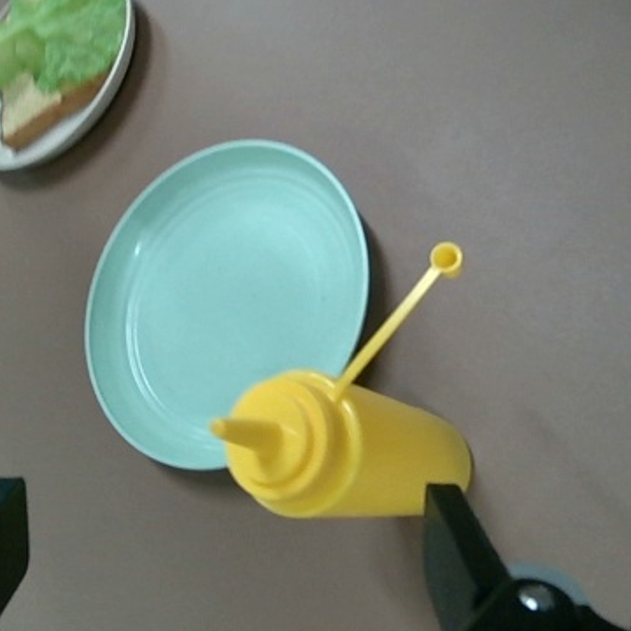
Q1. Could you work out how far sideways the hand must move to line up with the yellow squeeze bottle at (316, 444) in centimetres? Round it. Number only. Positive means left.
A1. -2

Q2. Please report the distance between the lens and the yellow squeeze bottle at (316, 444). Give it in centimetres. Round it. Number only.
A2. 21

